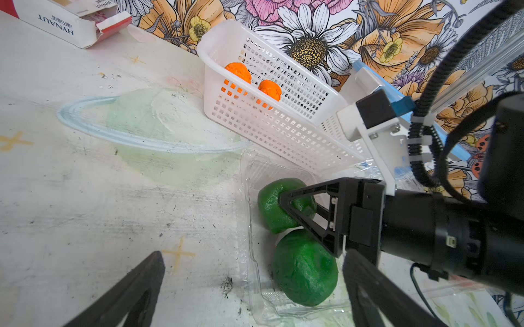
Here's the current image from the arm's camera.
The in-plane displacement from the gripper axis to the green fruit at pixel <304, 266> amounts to 5 cm to the right and 9 cm down.
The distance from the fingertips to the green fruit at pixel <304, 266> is 11 cm.
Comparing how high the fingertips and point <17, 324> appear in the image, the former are higher.
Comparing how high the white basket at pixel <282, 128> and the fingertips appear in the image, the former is higher.
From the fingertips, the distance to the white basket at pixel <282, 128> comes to 23 cm.
